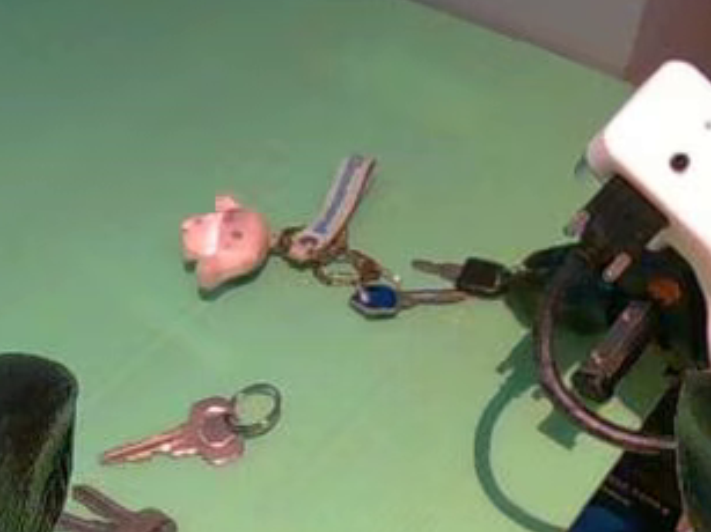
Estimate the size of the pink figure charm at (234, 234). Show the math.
Real size ≈ 3.7 cm
Edges: (186, 257), (265, 220)
Apparent size = sqrt((265 - 186)^2 + (257 - 220)^2) = 87 px
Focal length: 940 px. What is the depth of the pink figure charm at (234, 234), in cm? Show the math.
Distance = focal length * real size / apparent size = 940 * 3.7 / 87 = 40.0 cm
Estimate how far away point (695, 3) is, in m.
0.51
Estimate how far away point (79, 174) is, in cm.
45.0
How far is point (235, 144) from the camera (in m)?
0.46
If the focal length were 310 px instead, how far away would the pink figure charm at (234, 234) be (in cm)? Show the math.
Distance = focal length * real size / apparent size = 310 * 3.7 / 87 = 13.2 cm
